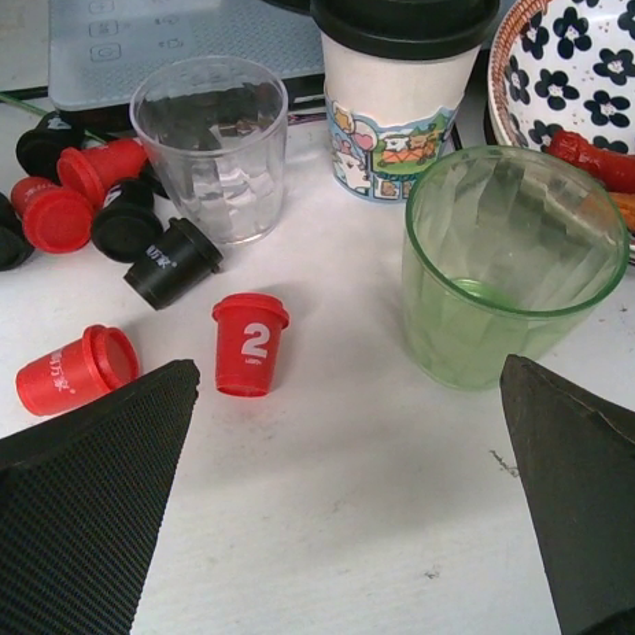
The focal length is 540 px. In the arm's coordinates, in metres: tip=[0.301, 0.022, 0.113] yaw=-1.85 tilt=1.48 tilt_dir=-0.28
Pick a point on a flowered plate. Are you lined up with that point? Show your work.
Flowered plate: pixel (600, 58)
Going straight down, the gripper lands at: (337, 488)
Offset right in the picture ≈ 0.159 m
Offset up in the picture ≈ 0.244 m
Picture right, in the arm's axes = (cos(yaw), sin(yaw)) = (cos(-1.85), sin(-1.85)) = (-0.276, -0.961)
Picture up, in the arm's axes = (-sin(yaw), cos(yaw)) = (0.961, -0.276)
Move = offset right × picture right + offset up × picture up = 0.159 × (-0.276, -0.961) + 0.244 × (0.961, -0.276) = (0.191, -0.220) m
New position = tip + move = (0.301, 0.022) + (0.191, -0.220) = (0.492, -0.198) m
Length of the move = √(0.191² + (-0.220)²) = 0.291 m
Lined up (within 0.02 m)? 0.291 ≥ 0.02, so no
